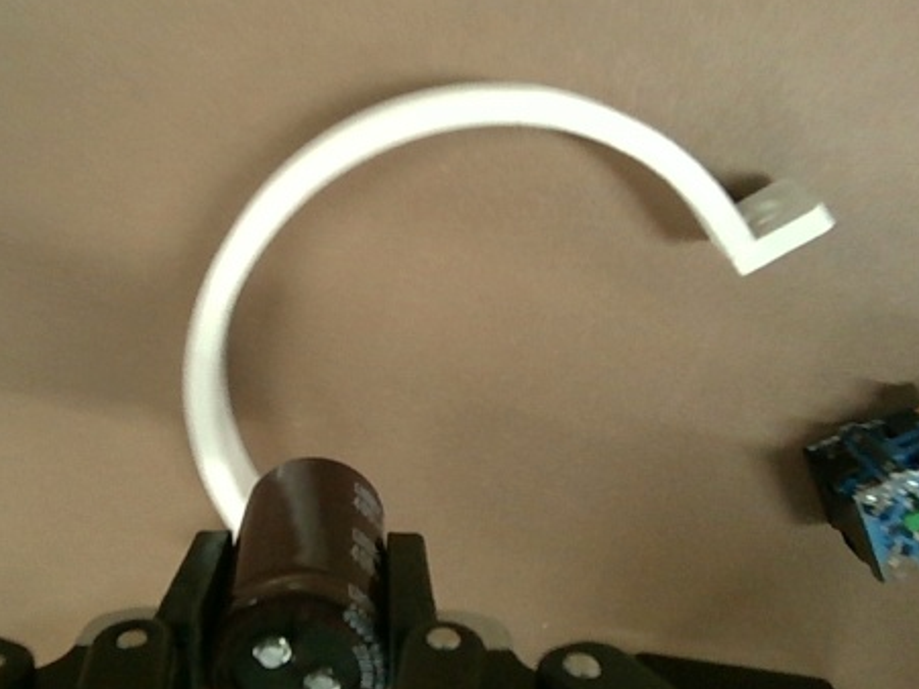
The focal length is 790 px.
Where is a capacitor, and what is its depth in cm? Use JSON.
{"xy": [300, 600], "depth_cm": 12.2}
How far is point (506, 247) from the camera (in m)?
0.218
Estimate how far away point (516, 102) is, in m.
0.186
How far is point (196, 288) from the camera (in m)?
0.221
